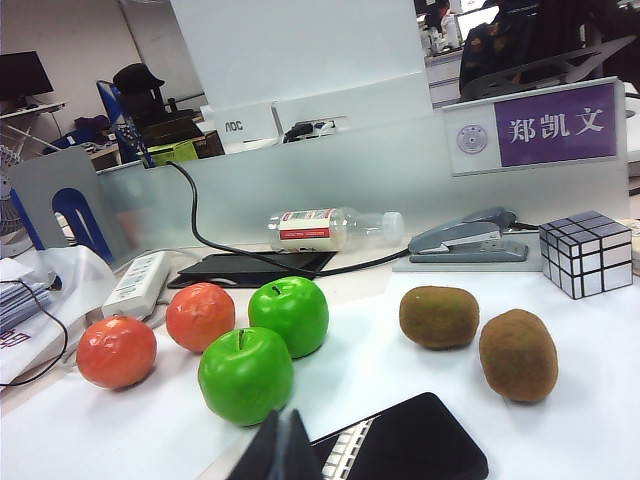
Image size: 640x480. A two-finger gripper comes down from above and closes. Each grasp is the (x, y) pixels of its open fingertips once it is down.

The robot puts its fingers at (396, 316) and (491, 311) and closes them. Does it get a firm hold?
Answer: Yes

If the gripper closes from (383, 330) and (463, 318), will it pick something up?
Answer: No

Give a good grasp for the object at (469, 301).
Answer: [[392, 322], [492, 322]]

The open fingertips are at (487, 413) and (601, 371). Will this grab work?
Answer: No

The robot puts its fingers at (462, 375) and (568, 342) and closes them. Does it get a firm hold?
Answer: Yes

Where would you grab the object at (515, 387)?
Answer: [[465, 362], [573, 359]]

